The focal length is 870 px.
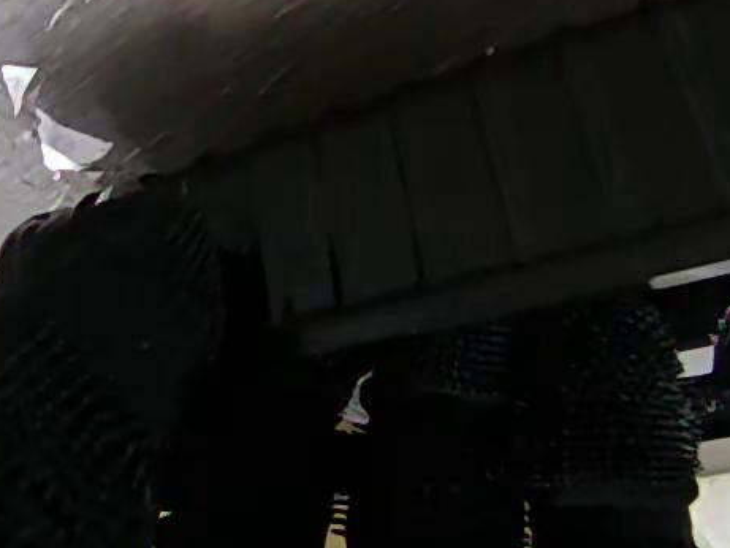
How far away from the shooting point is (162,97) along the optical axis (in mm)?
130

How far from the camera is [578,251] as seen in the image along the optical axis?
0.096m

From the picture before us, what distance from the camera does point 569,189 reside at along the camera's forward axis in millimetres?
99

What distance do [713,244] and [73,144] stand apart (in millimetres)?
95

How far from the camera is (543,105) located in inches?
4.05

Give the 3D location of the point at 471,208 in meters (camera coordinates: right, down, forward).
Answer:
(0.011, -0.008, 0.102)

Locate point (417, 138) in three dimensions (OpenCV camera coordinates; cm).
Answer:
(0.6, -1.6, 10.7)

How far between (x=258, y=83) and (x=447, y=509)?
0.217ft

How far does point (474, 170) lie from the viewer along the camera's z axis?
10.3 cm

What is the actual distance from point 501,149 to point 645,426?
4.1 centimetres

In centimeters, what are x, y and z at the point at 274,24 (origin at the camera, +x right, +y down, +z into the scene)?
(-1.3, -3.5, 11.9)

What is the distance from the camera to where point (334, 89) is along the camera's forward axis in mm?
135

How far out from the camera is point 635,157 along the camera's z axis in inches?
3.83

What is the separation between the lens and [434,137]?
0.107m

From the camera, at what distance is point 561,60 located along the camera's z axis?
10.4 centimetres
